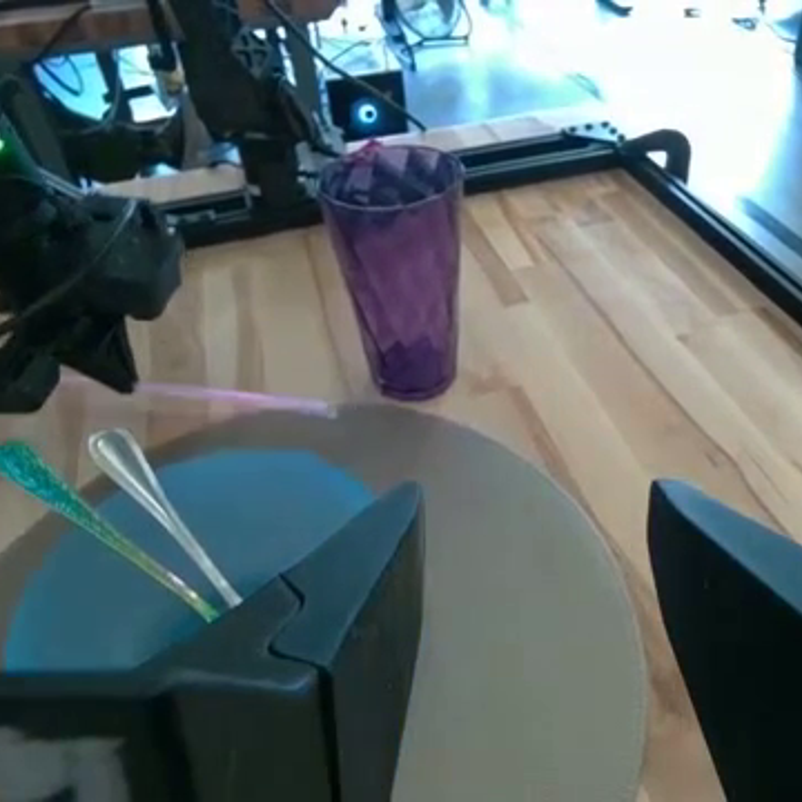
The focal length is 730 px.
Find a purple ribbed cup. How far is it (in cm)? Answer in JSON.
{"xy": [390, 188], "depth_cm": 47.0}
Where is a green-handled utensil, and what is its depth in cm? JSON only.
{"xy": [14, 460], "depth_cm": 35.3}
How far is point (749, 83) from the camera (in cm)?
326.8
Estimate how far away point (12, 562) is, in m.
0.425
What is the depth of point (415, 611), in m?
0.096
